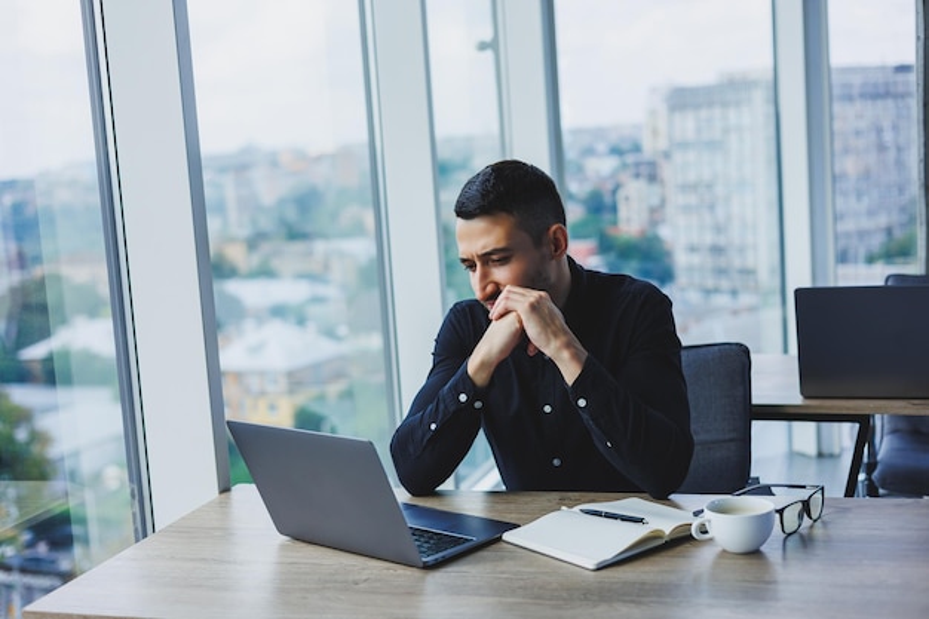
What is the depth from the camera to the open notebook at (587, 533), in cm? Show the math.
Edges: (505, 542), (693, 514)
Physical size across the view ≈ 31.3 cm
Size in pixels = sqrt((693 - 505)^2 + (542 - 514)^2) = 190 px
Focal length ≈ 1100 px
Depth = focal length * physical size / size in pixels = 1100 * 31.3 / 190 = 181.2 cm
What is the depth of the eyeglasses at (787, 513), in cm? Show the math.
Edges: (732, 494), (824, 497)
Physical size across the view ≈ 15.3 cm
Size in pixels = sqrt((824 - 732)^2 + (497 - 494)^2) = 92 px
Depth = focal length * physical size / size in pixels = 1100 * 15.3 / 92 = 182.9 cm
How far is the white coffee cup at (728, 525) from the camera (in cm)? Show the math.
Edges: (691, 524), (774, 524)
Physical size across the view ≈ 12.8 cm
Size in pixels = 774 - 691 = 83 px
Depth = focal length * physical size / size in pixels = 1100 * 12.8 / 83 = 169.6 cm
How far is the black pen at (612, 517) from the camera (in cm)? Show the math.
Edges: (579, 510), (646, 521)
Physical size across the view ≈ 11.5 cm
Size in pixels = sqrt((646 - 579)^2 + (521 - 510)^2) = 68 px
Depth = focal length * physical size / size in pixels = 1100 * 11.5 / 68 = 186.0 cm
